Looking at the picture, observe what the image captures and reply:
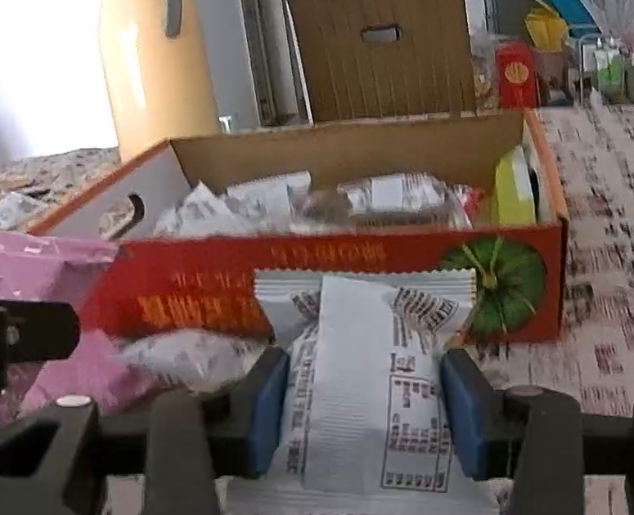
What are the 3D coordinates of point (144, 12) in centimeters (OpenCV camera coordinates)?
(-21.0, -28.7, 66.4)

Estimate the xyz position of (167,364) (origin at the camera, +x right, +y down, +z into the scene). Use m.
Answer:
(-0.072, 0.052, 0.282)

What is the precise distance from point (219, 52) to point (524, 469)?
334.9 centimetres

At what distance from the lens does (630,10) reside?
194.7 cm

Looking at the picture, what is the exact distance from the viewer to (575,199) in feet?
1.501

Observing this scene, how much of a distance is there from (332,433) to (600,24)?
2.511 m

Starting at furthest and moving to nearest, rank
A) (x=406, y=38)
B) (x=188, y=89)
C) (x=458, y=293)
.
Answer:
(x=406, y=38)
(x=188, y=89)
(x=458, y=293)

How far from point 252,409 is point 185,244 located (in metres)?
0.227

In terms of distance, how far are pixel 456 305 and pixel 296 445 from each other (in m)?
0.050

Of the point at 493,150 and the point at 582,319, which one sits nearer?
the point at 582,319

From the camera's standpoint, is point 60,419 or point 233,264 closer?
point 60,419

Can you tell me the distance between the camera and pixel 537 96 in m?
1.951

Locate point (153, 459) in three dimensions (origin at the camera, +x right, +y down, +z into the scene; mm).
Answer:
(-21, 26, 74)

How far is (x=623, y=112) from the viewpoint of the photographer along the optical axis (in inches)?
26.42

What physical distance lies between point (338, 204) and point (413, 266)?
0.408 feet

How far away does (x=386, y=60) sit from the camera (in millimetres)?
1266

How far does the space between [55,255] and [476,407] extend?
153 mm

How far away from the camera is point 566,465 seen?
70 mm

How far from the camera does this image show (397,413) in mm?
120

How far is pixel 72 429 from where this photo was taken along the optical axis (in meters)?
0.081

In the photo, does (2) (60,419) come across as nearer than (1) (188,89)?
Yes

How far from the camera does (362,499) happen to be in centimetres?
11.2

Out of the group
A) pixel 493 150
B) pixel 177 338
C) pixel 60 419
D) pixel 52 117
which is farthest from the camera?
pixel 52 117
